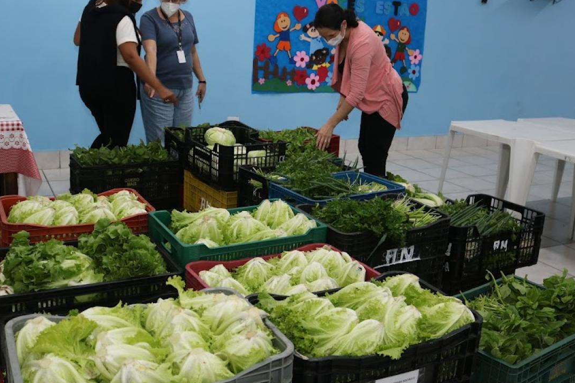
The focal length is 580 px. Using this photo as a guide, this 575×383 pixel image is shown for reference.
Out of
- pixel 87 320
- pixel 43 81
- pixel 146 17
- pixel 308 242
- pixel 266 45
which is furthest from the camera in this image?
pixel 266 45

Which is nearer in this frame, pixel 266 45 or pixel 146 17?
pixel 146 17

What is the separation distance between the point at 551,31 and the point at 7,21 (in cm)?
782

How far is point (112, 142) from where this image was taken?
461 cm

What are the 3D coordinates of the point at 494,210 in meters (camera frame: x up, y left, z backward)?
(-0.10, -1.16, -3.31)

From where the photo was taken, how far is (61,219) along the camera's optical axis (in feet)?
8.31

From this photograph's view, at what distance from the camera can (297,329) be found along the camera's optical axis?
1.61 metres

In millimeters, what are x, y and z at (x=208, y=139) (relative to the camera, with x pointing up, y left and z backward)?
(337, 514, -3749)

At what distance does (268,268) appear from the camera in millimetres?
2162

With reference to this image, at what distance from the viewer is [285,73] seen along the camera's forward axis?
716 centimetres

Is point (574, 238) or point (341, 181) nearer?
point (341, 181)

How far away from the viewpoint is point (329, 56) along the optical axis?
7415mm

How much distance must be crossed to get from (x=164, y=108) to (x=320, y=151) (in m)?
1.77

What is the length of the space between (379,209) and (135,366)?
138cm

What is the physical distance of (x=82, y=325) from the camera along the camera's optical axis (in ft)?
4.82

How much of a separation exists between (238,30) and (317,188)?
14.0ft

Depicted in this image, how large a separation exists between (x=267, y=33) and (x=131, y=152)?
3792mm

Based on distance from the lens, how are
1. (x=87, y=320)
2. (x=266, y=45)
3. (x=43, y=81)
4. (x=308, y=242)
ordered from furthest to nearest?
(x=266, y=45)
(x=43, y=81)
(x=308, y=242)
(x=87, y=320)

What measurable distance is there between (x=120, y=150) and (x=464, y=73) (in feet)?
21.1

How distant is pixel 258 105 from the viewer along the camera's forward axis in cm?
715

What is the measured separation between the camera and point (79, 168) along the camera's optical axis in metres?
3.31

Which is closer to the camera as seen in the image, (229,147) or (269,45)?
(229,147)

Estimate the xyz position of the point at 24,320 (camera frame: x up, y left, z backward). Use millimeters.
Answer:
(-349, 712, -1551)
